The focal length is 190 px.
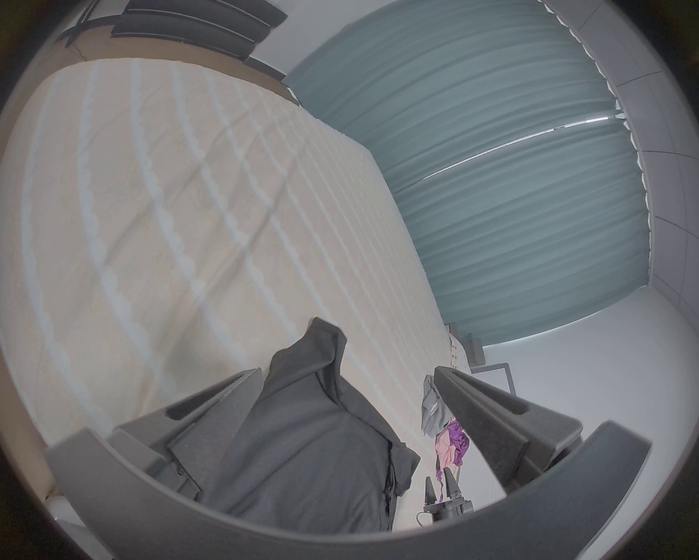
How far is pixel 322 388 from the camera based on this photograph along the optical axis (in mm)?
250

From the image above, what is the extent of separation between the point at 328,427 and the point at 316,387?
6.8cm

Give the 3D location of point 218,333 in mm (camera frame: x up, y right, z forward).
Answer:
(-55, -134, 167)

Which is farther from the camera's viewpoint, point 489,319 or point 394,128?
point 489,319

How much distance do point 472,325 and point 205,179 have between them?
2.063 m

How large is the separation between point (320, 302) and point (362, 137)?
1557mm

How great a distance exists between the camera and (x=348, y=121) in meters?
1.281

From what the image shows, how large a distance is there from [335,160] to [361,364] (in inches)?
23.49

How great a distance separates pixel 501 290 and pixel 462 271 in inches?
16.07

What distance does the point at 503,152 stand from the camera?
3.094 feet

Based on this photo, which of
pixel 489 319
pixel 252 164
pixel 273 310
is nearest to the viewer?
pixel 273 310

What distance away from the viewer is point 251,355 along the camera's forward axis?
0.621 ft

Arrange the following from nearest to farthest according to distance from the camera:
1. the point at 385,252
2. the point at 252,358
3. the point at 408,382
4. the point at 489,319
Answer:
the point at 252,358
the point at 408,382
the point at 385,252
the point at 489,319

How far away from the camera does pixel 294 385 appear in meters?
0.213

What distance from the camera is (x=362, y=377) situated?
1.114 ft

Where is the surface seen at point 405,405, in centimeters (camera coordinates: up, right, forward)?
(-35.1, 15.9, 45.4)

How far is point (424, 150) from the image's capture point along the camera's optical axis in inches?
46.35

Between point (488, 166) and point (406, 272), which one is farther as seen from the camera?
point (488, 166)

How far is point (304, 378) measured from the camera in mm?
231

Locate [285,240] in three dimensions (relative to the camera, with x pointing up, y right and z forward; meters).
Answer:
(0.062, -0.098, 0.283)

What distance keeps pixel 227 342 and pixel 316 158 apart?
47.5cm

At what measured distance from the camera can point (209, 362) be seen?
0.492ft

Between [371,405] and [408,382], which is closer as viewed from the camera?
[371,405]
